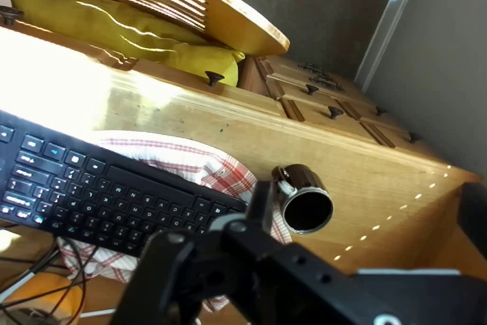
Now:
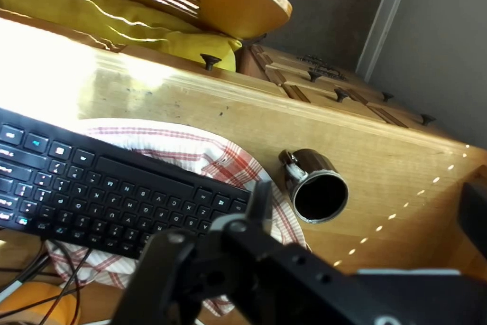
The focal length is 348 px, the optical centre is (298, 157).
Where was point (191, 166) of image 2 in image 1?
[192, 177]
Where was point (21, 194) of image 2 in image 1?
[38, 196]
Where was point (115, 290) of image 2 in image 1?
[118, 283]
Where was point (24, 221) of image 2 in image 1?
[40, 220]
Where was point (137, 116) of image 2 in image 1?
[145, 129]
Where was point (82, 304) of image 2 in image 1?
[87, 295]
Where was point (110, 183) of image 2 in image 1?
[118, 189]
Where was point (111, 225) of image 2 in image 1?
[118, 226]
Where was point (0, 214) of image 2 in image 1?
[19, 213]
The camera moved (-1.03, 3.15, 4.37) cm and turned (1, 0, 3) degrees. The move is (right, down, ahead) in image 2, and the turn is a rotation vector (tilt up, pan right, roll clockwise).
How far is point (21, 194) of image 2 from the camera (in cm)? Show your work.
In image 1: (38, 196)
Lens distortion: small
With the camera's turn undone = (38, 196) rotated by (-1, 0, -3) degrees = (40, 216)
Disparity in y = 216 - 194 = 22 px
Pixels from centre = 216 - 157 = 59 px
Depth = (focal length × move down - pixels from centre × move ahead) / disparity = (348 × 3.15 - 59 × 4.37) / 22 = (1096.2 - 257.83) / 22 = 838.37 / 22 = 38.1 cm
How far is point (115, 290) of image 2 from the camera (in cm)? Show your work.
In image 1: (118, 283)
Lens distortion: small
With the camera's turn undone = (118, 283) rotated by (-1, 0, -3) degrees = (124, 299)
Disparity in x = 124 - 115 = 9 px, too small to triangulate
Depth ≈ 52.1 cm
